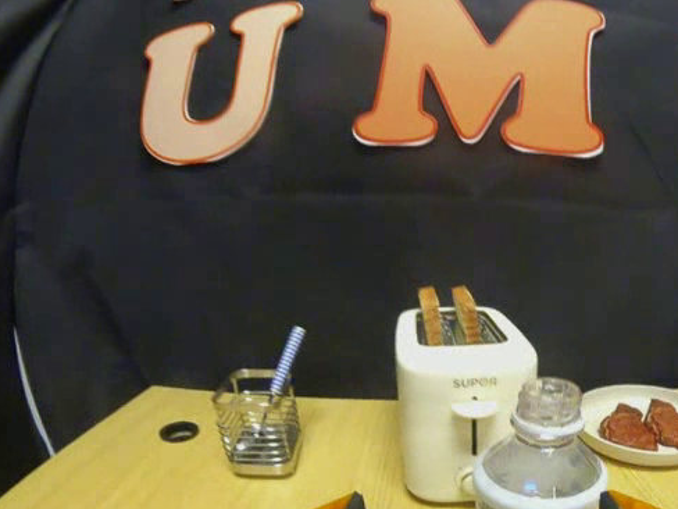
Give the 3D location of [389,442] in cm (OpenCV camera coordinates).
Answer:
(4.5, 22.8, 44.6)

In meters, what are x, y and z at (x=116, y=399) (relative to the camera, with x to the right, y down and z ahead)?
(-0.447, 0.279, 0.755)

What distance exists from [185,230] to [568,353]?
24.22 inches

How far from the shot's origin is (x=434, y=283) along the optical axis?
23.76 inches

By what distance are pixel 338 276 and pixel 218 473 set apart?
0.336m

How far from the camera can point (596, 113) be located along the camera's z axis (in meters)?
0.542

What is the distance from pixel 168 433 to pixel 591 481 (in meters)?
0.517

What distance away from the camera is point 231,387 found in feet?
1.515

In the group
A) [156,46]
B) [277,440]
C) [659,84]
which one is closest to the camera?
[277,440]

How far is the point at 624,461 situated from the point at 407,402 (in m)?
0.237

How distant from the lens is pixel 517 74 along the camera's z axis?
557mm

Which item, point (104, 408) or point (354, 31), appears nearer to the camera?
point (354, 31)

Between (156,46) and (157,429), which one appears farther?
(156,46)

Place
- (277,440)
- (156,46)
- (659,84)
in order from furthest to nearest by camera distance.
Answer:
1. (156,46)
2. (659,84)
3. (277,440)

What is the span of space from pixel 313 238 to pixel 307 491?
379 millimetres

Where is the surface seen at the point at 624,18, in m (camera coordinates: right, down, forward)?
(0.391, -0.453, 0.523)

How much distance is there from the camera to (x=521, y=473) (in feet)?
0.455

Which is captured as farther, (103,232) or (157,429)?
(103,232)

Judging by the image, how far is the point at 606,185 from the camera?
547 mm

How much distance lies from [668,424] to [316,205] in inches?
21.55

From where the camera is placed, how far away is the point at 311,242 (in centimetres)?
63.8

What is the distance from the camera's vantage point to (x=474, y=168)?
22.88 inches

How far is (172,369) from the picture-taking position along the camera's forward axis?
0.721m
